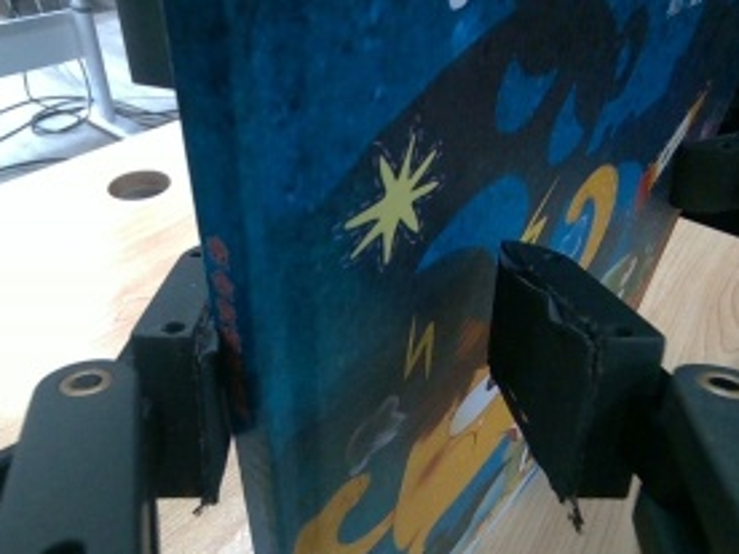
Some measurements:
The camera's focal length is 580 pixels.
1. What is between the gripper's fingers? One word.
Book
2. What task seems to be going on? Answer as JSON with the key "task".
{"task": "gripping a book above a wooden table"}
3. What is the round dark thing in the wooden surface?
It is a round hole in the tabletop.
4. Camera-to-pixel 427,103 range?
Roughly 72 mm.
